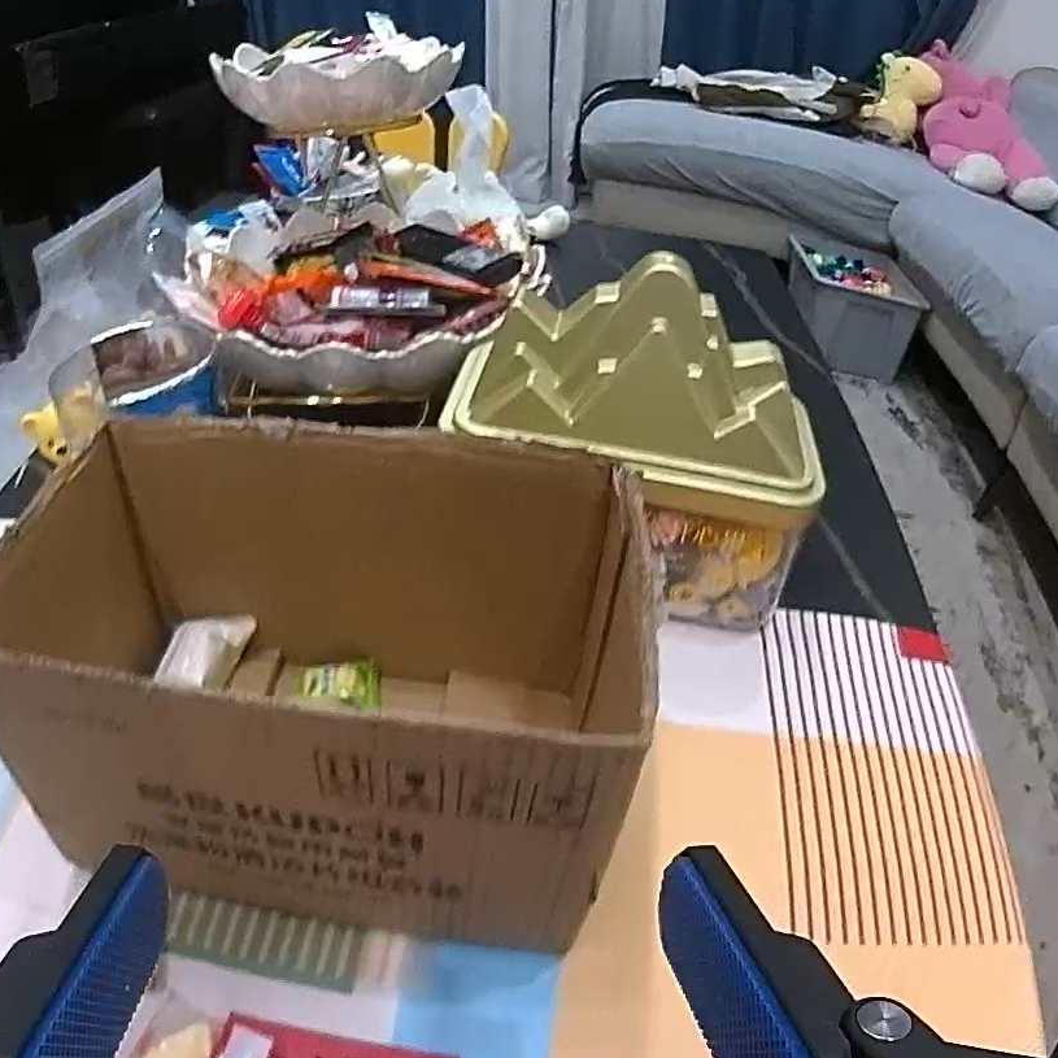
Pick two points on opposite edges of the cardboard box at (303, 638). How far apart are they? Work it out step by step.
Actual size: about 20.0 cm
Edge pixels: (263, 906), (336, 426)
Apparent size = sqrt((336 - 263)^2 + (906 - 426)^2) = 486 px
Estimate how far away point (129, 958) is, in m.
0.092
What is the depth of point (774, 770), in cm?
37.8
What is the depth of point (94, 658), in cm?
34.9
